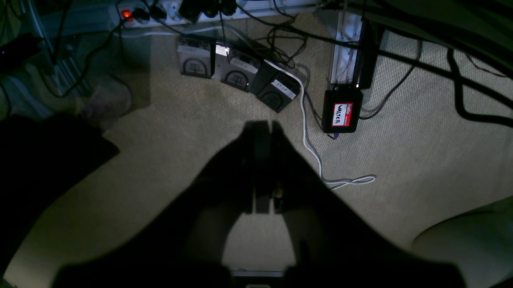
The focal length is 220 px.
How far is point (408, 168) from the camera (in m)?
0.913
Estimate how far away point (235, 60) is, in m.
0.622
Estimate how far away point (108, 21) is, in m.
0.523
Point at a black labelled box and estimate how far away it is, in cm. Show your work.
Location: (341, 113)
Edges: (339, 132), (344, 87)
Size in the image = sqrt((344 - 339)**2 + (132 - 87)**2) = 45 px
Physical size ~ 14.5 cm
Distance = focal length * physical size / size in the image = 220 * 14.5 / 45 = 70.9 cm
